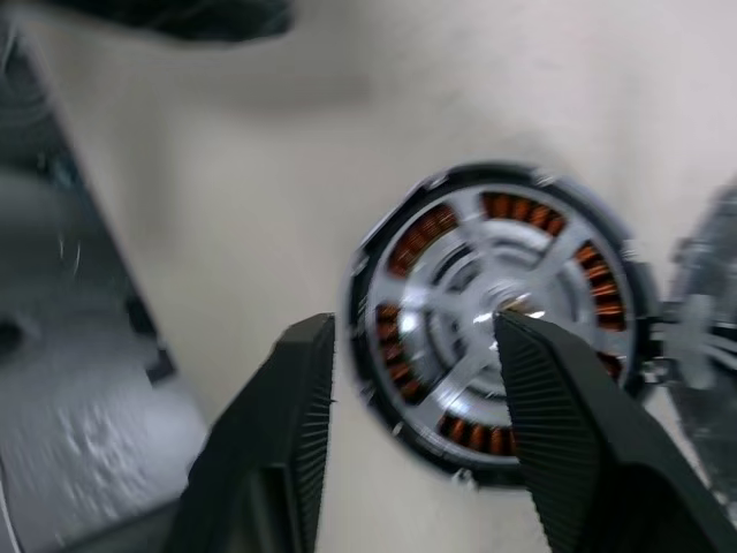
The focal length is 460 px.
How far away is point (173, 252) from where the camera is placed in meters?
0.151

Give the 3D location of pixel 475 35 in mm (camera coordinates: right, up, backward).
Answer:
(42, 95, -176)

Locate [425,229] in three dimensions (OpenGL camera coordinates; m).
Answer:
(0.018, 0.015, -0.140)

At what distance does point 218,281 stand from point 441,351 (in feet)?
0.246

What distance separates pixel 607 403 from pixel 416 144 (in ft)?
0.392

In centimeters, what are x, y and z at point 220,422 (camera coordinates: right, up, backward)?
(-2.1, -2.0, -6.5)

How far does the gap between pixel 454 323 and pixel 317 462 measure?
72 millimetres

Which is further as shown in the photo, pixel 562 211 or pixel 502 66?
pixel 502 66

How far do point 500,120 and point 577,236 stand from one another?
0.060 m

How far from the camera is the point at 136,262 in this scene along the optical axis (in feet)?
0.491

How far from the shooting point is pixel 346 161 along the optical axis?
159 millimetres

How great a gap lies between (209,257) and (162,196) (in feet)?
0.090

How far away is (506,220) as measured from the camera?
0.138 m

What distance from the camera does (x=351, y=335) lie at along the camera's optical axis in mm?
141

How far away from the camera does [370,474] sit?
0.136m

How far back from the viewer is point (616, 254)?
0.435 feet

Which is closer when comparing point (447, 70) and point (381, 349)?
point (381, 349)

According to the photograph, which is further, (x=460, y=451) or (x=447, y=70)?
(x=447, y=70)

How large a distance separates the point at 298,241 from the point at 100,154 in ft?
0.248

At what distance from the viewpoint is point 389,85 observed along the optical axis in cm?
16.7

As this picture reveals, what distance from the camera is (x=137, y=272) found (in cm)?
14.9
